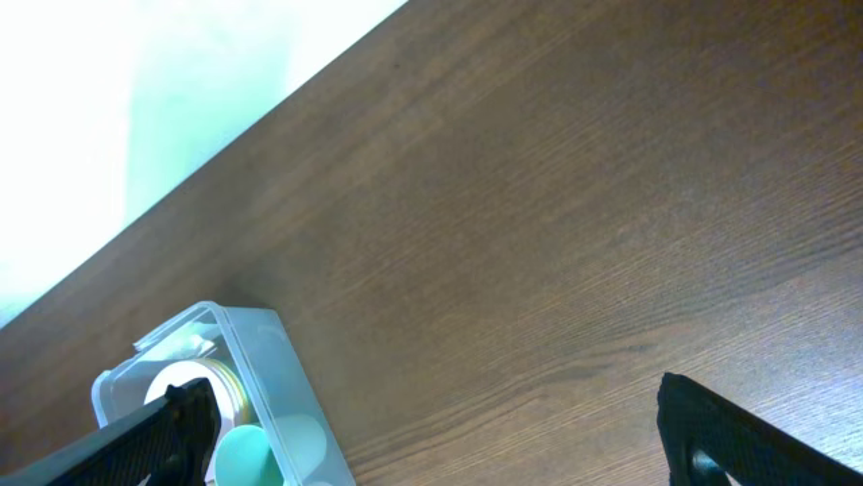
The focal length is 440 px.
[request] From the wrist camera view, is the container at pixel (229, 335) on the gripper's left side? Write 1 for yes and 0 for no.
[reply] 1
[request] What forward advance puts the fingertips level with the container? Report lengths in cm. Round it. Leave out the unit.
[reply] 25
